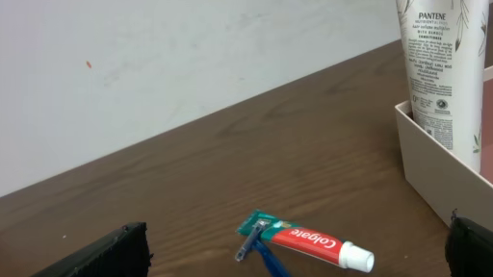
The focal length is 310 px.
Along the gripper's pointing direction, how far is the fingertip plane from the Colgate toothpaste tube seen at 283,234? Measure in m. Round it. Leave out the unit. 0.15
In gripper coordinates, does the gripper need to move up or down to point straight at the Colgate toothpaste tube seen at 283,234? down
